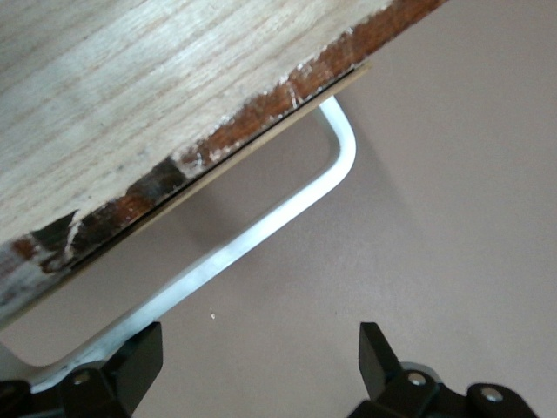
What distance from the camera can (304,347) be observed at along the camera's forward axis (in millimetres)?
294

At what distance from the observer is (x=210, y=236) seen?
0.275 meters

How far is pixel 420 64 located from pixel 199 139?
0.894 feet

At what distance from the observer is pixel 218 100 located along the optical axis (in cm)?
14.7

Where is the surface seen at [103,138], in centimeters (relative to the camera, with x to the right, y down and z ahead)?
(-7.6, -3.2, 14.3)

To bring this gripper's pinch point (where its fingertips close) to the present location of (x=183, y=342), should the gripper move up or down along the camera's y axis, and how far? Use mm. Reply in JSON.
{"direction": "down", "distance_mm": 45}

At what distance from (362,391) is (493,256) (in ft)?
0.580

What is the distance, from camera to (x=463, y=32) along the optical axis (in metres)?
0.296

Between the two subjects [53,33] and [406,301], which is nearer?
[53,33]

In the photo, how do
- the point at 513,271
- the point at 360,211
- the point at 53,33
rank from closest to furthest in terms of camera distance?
1. the point at 53,33
2. the point at 360,211
3. the point at 513,271

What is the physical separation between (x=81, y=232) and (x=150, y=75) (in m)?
0.080

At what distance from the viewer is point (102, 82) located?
141 millimetres

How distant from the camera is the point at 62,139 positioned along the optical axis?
0.140m

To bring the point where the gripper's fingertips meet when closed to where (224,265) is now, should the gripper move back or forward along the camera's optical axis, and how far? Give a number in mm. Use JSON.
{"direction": "back", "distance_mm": 38}

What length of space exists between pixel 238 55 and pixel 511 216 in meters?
0.301

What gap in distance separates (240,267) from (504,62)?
30.0 centimetres

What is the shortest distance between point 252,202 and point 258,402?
17.4cm

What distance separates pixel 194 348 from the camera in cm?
27.9

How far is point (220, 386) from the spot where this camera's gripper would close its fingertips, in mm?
153

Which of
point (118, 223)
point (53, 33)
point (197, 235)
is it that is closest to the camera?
point (118, 223)

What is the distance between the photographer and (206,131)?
0.293 ft

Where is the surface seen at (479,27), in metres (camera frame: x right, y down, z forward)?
(0.178, -0.166, 0.299)

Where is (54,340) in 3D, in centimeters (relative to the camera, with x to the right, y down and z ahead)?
(-17.7, 9.9, 26.1)

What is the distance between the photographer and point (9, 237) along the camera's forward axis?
0.454 feet

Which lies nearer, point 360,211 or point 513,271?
point 360,211

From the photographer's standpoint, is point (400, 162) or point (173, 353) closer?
point (173, 353)

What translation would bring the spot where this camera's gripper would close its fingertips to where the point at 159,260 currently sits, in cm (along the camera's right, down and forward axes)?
(-8.7, -2.4, 10.6)
